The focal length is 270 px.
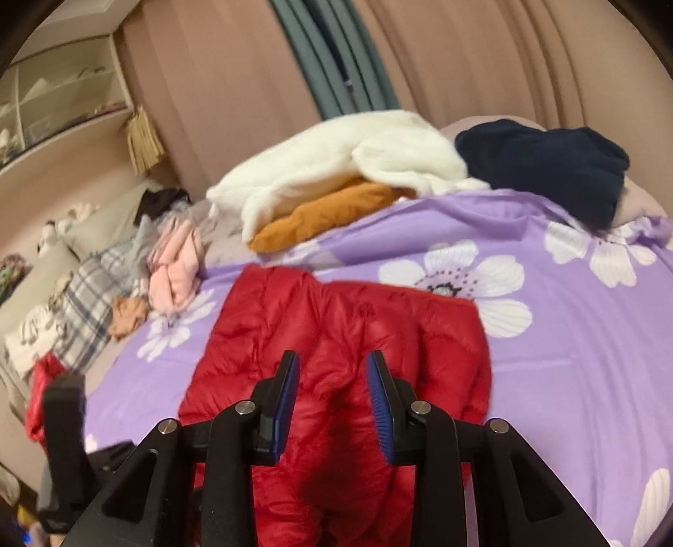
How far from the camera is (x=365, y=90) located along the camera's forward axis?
0.969 metres

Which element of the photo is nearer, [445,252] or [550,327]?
[550,327]

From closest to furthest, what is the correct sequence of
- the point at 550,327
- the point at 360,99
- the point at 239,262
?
the point at 550,327, the point at 239,262, the point at 360,99

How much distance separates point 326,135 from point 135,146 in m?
1.558

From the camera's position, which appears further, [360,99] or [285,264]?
[360,99]

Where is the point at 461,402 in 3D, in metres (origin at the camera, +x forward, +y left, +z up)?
(0.145, -0.082, -0.083)

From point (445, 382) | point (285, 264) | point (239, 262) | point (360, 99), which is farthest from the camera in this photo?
point (360, 99)

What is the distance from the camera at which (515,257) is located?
0.325m

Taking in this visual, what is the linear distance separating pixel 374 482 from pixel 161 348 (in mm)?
573

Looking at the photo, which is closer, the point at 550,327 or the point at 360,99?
the point at 550,327

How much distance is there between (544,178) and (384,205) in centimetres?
28.0

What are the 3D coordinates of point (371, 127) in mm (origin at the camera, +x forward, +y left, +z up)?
(486, -73, 304)

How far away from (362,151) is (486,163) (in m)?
0.232

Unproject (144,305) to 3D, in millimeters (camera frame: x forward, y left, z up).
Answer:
(711, 641, -97)

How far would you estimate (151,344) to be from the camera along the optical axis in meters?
0.526

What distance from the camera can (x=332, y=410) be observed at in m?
0.139

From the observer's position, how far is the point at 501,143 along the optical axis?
0.356 meters

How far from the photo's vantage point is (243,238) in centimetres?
51.1

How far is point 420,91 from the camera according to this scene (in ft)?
3.001

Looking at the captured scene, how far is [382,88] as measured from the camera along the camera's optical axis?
0.957 m

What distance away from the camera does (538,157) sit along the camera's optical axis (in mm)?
302

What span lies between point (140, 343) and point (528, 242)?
889 mm

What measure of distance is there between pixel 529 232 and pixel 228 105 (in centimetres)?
143.4
